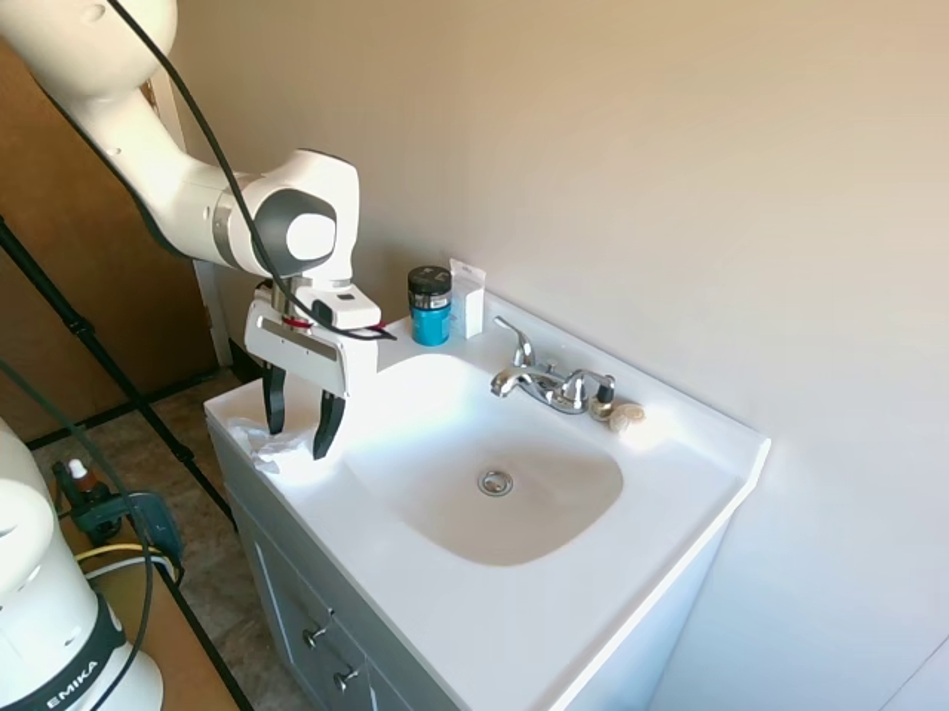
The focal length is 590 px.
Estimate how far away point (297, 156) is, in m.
0.595
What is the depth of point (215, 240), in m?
0.546
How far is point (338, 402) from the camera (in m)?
0.679
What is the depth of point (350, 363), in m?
0.625
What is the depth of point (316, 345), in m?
0.662
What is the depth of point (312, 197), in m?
0.563
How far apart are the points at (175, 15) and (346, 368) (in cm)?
34.3
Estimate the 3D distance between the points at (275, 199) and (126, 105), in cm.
13.4
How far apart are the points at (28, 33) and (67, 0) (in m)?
0.035
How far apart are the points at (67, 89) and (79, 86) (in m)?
0.020
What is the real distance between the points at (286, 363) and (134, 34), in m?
0.391
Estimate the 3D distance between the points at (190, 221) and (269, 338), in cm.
19.1
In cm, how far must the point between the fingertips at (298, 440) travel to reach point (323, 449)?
5.0
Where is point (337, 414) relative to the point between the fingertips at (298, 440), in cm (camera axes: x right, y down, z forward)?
5.8, -3.8, -4.3
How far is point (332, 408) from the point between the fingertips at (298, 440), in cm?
9.0
